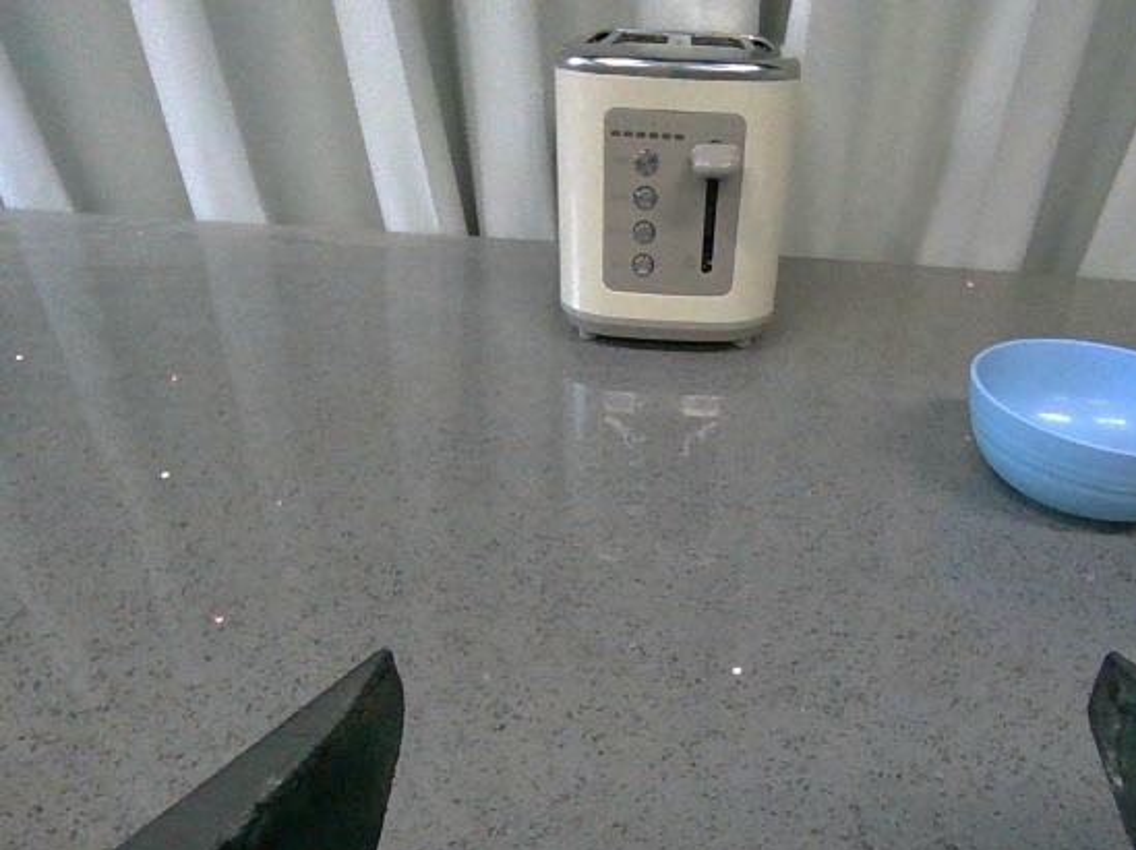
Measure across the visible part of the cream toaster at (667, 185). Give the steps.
Physical size ≈ 14.2 cm
Endpoints: (558, 180), (786, 191)
Size in pixels = √((786 - 558)² + (191 - 180)²) = 228 px
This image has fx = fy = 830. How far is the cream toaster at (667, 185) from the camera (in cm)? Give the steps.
Distance = focal length · physical size / size in pixels = 830 · 14.2 / 228 = 51.7 cm
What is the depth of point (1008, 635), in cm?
33.6
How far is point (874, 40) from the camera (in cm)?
67.3
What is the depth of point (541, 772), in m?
0.27
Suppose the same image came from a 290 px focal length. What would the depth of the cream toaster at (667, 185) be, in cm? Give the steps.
Distance = focal length · physical size / size in pixels = 290 · 14.2 / 228 = 18.1 cm
